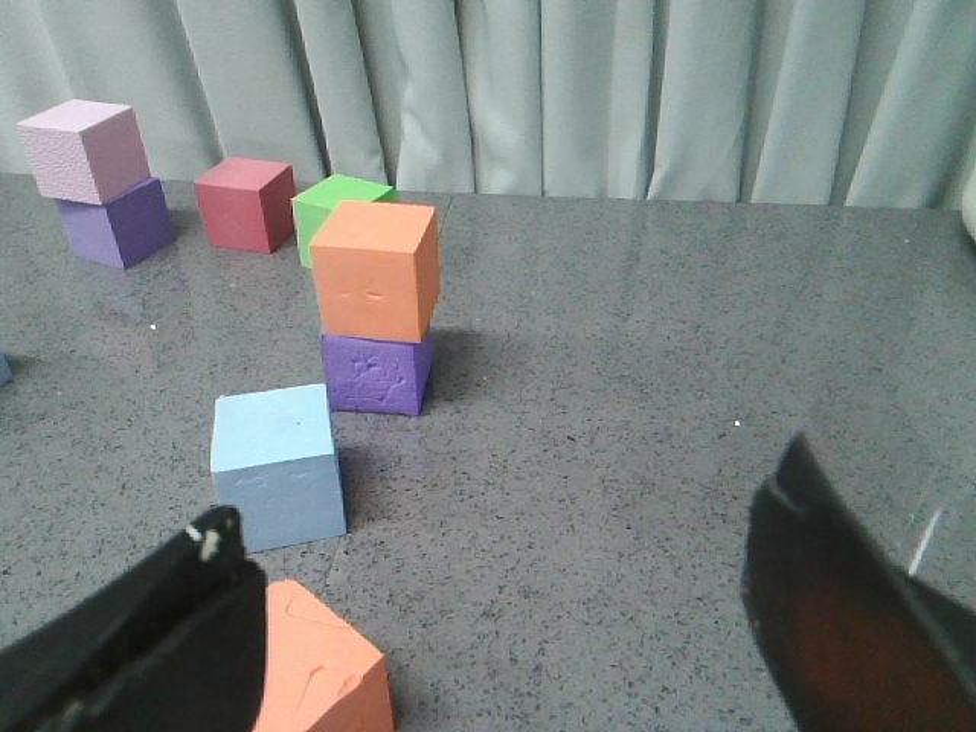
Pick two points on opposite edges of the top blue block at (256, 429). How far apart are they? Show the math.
Physical size ≈ 5.8 cm
Endpoints: (214, 435), (330, 419)
Apparent size = √((330 - 214)² + (435 - 419)²) = 117 px
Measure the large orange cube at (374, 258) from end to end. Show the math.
Physical size ≈ 8.2 cm
Endpoints: (370, 337), (378, 204)
Apparent size = √((378 - 370)² + (337 - 204)²) = 133 px
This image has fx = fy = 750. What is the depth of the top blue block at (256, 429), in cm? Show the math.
Distance = focal length × physical size / apparent size = 750 × 5.8 / 117 = 37.2 cm
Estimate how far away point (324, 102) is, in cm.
72.1
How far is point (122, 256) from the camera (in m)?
0.632
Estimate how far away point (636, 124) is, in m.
0.713
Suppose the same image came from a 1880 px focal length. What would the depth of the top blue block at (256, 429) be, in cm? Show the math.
Distance = focal length × physical size / apparent size = 1880 × 5.8 / 117 = 93.2 cm
